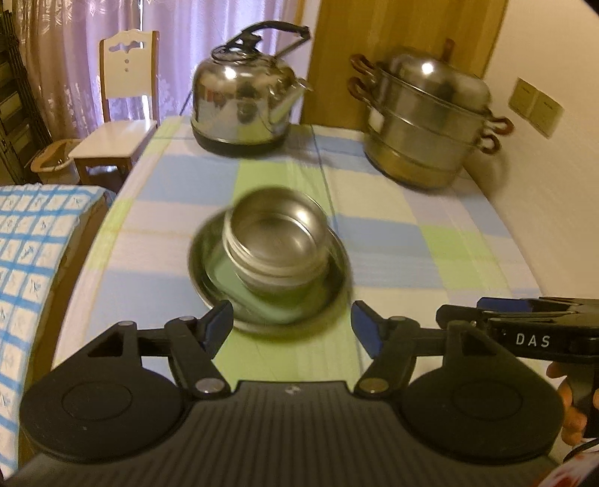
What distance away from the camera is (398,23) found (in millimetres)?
492

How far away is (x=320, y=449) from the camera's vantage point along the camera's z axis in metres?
0.041

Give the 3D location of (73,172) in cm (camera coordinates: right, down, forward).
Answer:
(-127.2, -37.8, 122.5)

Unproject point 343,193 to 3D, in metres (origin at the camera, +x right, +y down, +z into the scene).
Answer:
(0.098, -0.084, 0.525)

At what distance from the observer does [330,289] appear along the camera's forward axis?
0.356 m

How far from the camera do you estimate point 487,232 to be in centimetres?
51.9

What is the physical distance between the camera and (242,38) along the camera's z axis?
1.477ft

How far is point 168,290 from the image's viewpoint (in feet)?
1.099

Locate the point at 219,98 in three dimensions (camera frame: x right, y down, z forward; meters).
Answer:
(-0.139, -0.263, 0.471)

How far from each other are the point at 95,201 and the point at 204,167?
1.938 ft

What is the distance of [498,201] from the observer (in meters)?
0.583

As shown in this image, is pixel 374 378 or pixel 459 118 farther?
pixel 459 118

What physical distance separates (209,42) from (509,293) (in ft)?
5.284

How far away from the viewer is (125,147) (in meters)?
1.124

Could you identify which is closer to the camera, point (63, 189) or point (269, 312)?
point (269, 312)

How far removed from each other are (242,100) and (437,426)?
538mm

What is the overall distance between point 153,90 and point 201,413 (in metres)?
1.626

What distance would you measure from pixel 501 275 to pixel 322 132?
54.6 centimetres

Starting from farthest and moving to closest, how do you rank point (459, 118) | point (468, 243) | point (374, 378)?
point (468, 243) > point (459, 118) > point (374, 378)

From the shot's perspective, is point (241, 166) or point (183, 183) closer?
point (183, 183)

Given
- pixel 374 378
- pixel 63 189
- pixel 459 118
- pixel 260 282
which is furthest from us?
pixel 63 189

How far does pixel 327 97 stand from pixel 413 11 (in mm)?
339

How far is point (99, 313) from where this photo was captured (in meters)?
0.290
